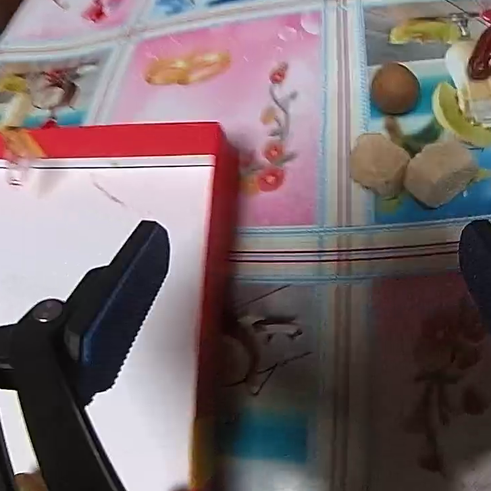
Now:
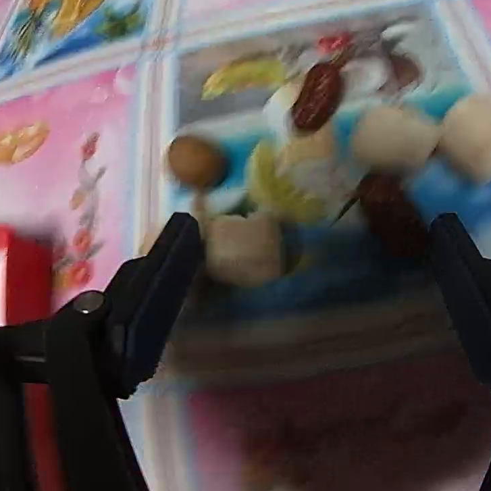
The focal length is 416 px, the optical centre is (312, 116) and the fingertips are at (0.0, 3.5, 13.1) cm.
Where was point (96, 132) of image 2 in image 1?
[284, 63]
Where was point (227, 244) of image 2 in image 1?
[436, 158]
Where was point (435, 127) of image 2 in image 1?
out of view
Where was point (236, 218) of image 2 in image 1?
[432, 135]
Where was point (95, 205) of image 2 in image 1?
[287, 122]
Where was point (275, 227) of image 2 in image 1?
[468, 147]
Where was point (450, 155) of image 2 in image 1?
out of view
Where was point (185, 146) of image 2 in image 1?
[392, 79]
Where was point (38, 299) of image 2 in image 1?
[228, 197]
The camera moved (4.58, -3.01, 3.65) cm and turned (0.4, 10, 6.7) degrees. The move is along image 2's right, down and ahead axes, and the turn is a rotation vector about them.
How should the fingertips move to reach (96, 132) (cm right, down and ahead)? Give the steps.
Same point in image 1: (284, 63)
Lens distortion: too large to triangulate
Depth by eye ~ 17.5 cm
Right of the camera ~ -10.0 cm
Down from the camera ~ 0.7 cm
From the fingertips = (right, down, depth) - fingertips = (-10.0, 0.7, 17.5) - (0.0, 3.5, 13.1) = (-10.0, -2.8, 4.4) cm
Between the fingers? no
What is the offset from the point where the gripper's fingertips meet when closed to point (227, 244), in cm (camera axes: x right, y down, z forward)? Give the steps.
Same point in image 1: (436, 158)
Lens distortion: small
Corrected for the turn = (436, 158) rotated by (-0.4, -10, -6.7) degrees = (364, 149)
Parallax in x = 364 - 227 = 137 px
Pixels from centre = 364 - 312 = 52 px
Depth = (focal length * move right - pixels from centre * move ahead) / parallax = (416 * 4.58 - 52 * 3.65) / 137 = (1905.28 - 189.8) / 137 = 1715.48 / 137 = 12.5 cm
Right of the camera ~ -2.7 cm
Down from the camera ~ 4.1 cm
From the fingertips = (right, down, depth) - fingertips = (-2.7, 4.1, 12.5) - (0.0, 3.5, 13.1) = (-2.7, 0.6, -0.6) cm
Between the fingers? maybe
